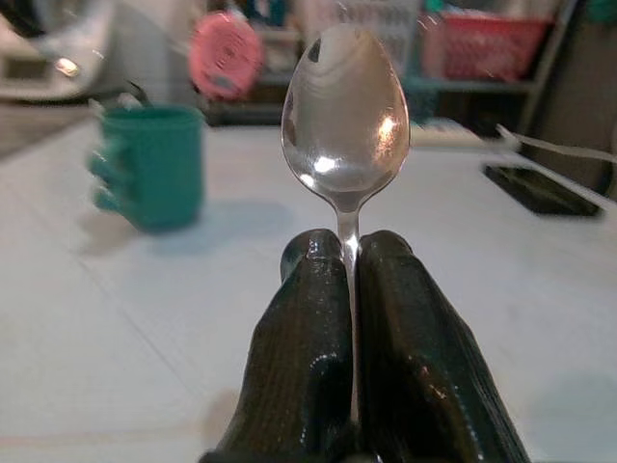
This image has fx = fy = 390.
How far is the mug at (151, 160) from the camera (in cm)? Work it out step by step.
Real size: about 7.9 cm
Edge pixels: (100, 146), (203, 176)
Size in pixels = sqrt((203 - 100)^2 + (176 - 146)^2) = 107 px
Depth = focal length * real size / size in pixels = 390 * 7.9 / 107 = 28.8 cm
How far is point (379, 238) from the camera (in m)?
0.090
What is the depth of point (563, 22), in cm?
80.5
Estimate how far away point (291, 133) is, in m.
0.126
